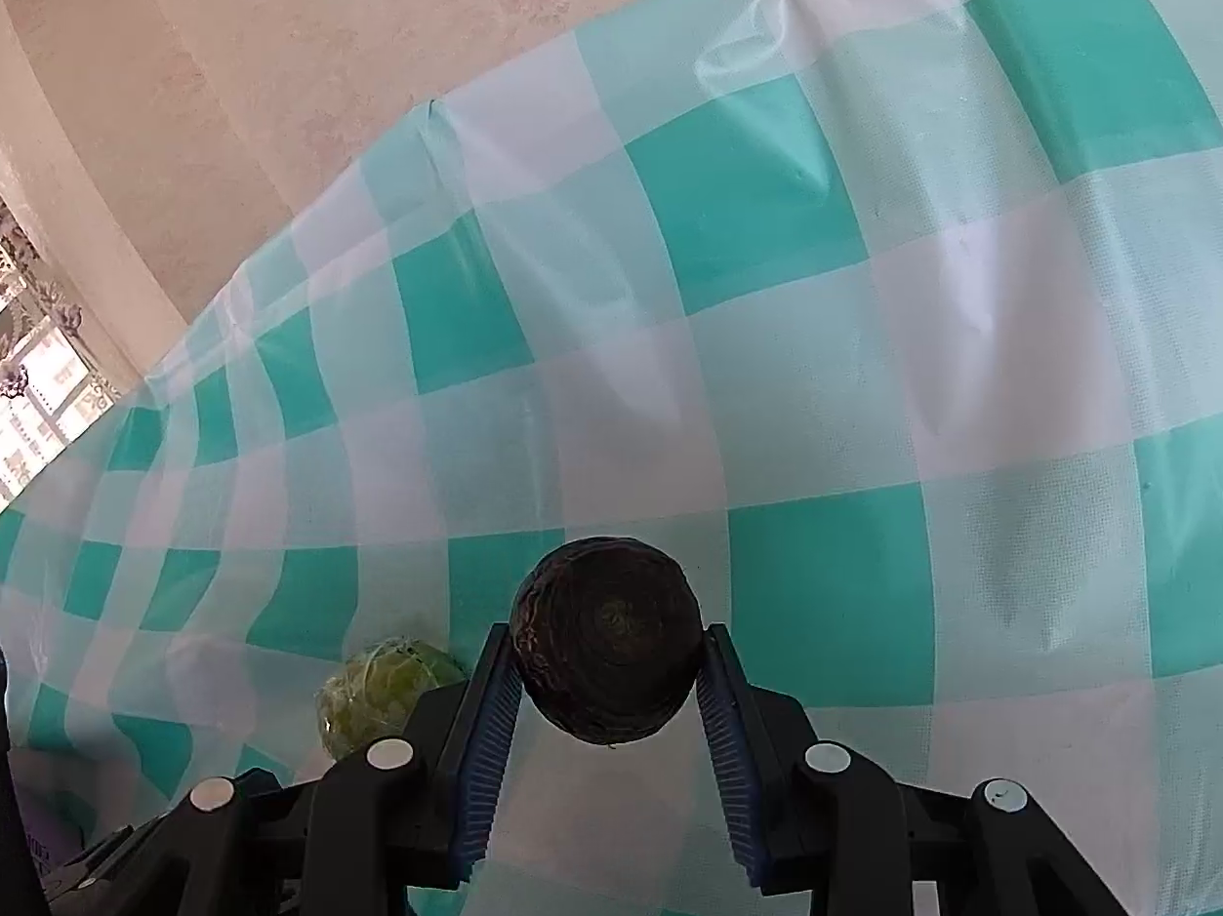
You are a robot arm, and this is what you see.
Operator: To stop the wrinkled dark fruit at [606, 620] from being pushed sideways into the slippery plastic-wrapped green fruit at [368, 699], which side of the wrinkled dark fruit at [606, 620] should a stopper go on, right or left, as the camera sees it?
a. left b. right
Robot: a. left
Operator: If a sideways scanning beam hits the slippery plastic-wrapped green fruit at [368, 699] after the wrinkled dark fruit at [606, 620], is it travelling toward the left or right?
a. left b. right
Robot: a. left
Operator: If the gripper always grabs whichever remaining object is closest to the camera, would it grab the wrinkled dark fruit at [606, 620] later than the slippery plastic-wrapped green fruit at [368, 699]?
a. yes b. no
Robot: b. no
